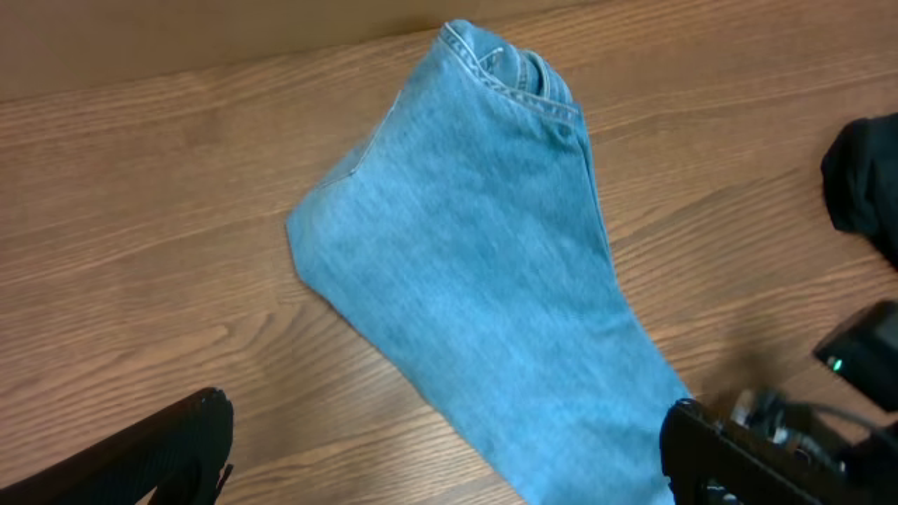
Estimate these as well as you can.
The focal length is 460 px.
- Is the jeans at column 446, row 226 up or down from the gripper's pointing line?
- Down.
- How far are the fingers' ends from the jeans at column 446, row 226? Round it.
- 32 cm.
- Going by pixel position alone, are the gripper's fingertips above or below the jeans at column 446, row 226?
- Below.
